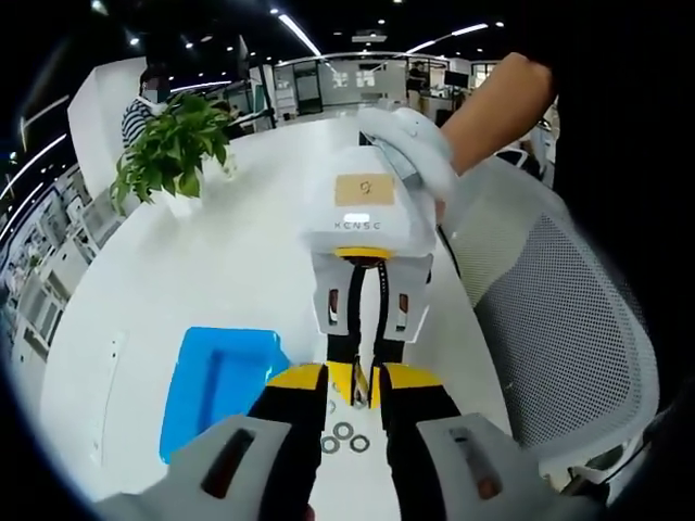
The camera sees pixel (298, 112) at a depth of 5081 millimetres.
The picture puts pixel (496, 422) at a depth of 157 millimetres.
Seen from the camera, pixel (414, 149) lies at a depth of 89 millimetres.
